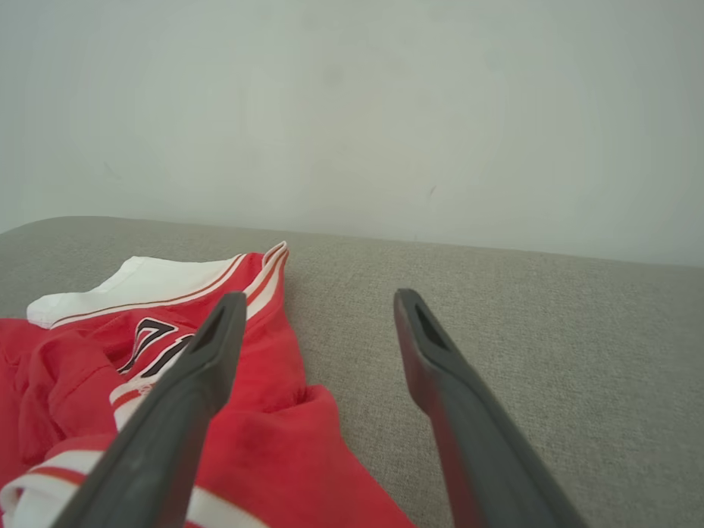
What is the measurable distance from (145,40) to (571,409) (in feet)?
2.11

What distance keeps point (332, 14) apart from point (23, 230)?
0.50m

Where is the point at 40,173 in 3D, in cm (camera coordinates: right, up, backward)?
(-62.6, 18.1, -70.5)

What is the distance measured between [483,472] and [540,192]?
46.2 cm

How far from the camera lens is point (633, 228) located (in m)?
0.45

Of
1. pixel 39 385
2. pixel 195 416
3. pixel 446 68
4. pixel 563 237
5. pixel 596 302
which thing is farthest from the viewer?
pixel 563 237

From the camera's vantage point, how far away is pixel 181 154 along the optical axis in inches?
22.94

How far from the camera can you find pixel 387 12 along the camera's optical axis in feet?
1.34

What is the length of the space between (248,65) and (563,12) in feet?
1.19

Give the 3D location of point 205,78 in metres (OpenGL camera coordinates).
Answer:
(-0.205, 0.260, -0.509)

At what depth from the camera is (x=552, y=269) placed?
318 millimetres

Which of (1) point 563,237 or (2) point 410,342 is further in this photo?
(1) point 563,237

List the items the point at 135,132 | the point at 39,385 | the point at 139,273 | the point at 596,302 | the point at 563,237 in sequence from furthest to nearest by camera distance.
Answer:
the point at 135,132 → the point at 563,237 → the point at 139,273 → the point at 596,302 → the point at 39,385

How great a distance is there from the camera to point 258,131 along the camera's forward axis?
0.52 m

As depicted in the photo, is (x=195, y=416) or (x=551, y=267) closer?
(x=195, y=416)

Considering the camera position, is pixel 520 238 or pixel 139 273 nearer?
pixel 139 273

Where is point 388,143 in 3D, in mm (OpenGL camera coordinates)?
(46, 154, -481)

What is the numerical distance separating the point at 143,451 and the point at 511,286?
28.1 cm

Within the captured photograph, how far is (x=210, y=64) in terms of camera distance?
1.631ft

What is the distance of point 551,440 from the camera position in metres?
0.18

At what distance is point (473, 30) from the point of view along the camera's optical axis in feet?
1.30

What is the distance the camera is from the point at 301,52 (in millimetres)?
456

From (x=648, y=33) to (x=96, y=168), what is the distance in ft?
2.65
